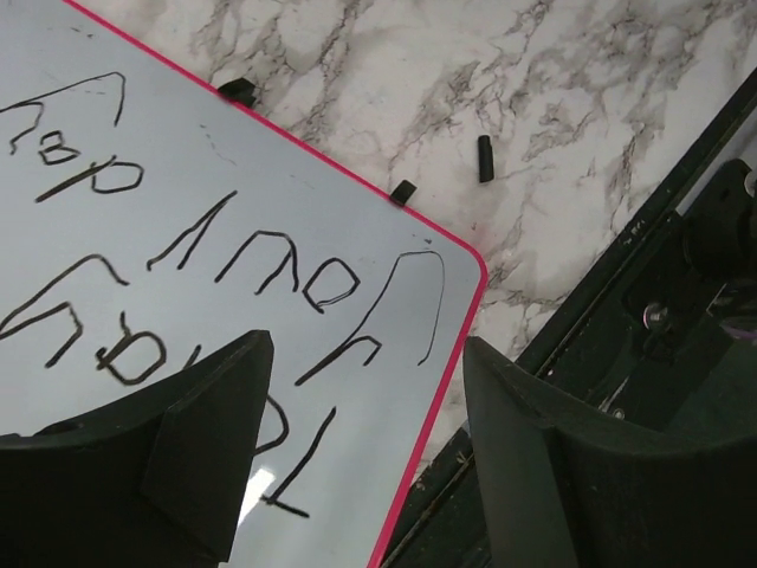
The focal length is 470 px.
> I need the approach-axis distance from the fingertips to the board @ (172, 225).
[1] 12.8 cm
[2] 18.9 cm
[1]
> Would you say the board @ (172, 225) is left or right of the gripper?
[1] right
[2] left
[2]
